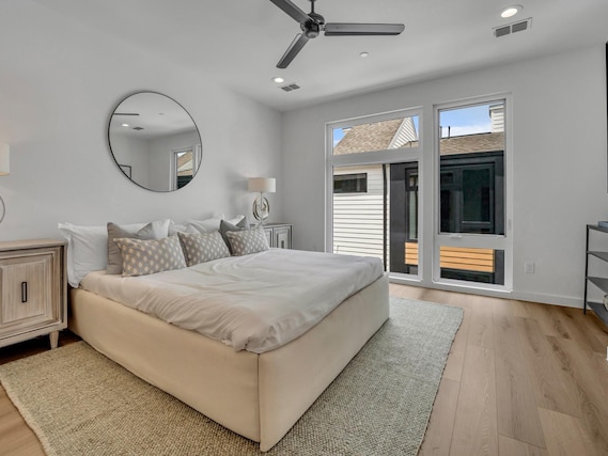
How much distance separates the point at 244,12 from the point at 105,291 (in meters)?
2.52

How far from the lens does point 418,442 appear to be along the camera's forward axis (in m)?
1.42

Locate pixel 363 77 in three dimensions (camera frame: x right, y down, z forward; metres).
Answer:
(0.77, -1.95, 3.90)

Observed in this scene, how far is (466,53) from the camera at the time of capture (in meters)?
3.34

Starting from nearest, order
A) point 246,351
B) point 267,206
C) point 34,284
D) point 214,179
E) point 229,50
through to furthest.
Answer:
point 246,351 < point 34,284 < point 229,50 < point 214,179 < point 267,206

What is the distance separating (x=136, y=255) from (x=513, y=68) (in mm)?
4447

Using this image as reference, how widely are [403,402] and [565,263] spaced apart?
9.65ft

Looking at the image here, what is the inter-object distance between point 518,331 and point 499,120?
2.52 m

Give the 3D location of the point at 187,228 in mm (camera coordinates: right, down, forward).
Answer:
(-1270, 0, 3217)

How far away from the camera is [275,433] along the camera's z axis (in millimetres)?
1372

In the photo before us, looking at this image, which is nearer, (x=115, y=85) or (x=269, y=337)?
(x=269, y=337)

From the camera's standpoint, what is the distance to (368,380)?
1.93 meters

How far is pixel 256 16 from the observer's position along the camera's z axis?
2589 millimetres

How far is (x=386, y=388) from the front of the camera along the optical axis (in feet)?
6.05

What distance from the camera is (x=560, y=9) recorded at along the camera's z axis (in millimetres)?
2610

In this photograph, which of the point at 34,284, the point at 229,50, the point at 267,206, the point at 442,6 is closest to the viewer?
the point at 34,284

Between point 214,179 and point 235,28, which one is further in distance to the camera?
point 214,179

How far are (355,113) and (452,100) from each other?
51.6 inches

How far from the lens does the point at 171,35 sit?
286cm

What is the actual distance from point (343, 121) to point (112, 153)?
3.27 m

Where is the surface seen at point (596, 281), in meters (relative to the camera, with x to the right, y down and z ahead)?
(2.84, 0.52, 3.01)

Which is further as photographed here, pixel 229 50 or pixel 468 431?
pixel 229 50

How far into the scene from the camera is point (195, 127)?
3.64 meters
